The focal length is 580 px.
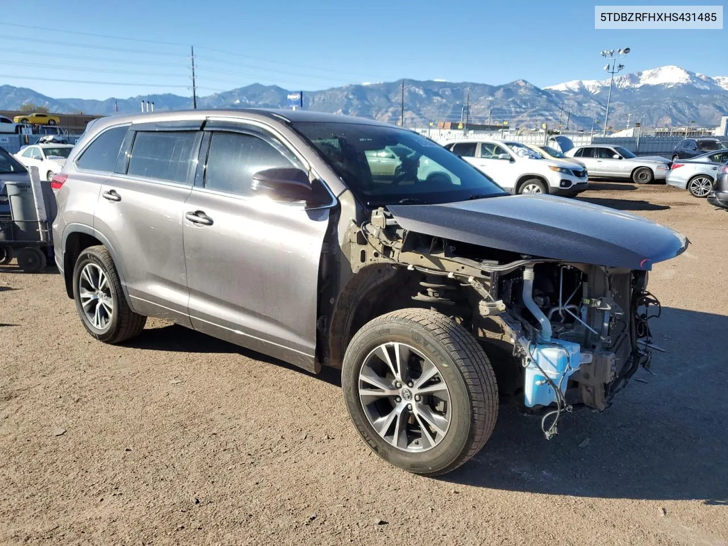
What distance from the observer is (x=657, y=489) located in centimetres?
303

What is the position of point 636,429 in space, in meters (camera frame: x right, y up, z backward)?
(1.73, -0.99, -3.65)

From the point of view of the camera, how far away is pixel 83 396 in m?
3.99

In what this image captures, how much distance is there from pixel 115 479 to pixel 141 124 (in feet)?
9.34

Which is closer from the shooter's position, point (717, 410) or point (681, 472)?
point (681, 472)

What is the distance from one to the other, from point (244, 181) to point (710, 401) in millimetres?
3548

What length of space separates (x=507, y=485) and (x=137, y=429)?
87.1 inches

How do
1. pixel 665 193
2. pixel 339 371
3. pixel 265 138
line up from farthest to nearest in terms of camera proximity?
pixel 665 193, pixel 339 371, pixel 265 138

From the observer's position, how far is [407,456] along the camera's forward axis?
308cm

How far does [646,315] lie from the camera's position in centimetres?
363

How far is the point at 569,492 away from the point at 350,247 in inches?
68.6

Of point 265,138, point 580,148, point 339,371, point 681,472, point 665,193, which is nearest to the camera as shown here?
point 681,472

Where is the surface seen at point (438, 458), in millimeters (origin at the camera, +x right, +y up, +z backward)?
(380, -949, -2957)

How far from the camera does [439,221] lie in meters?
2.95

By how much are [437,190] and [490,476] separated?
1.84 metres

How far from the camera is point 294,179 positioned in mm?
3268

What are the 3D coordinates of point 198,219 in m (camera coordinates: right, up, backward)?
(-1.11, 0.36, -3.88)

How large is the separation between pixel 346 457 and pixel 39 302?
4722mm

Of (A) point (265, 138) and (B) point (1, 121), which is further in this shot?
(B) point (1, 121)

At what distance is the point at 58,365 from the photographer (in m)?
4.53

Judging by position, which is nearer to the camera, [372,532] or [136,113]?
[372,532]

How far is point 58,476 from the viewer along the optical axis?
3.04 m

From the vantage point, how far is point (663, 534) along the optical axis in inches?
104
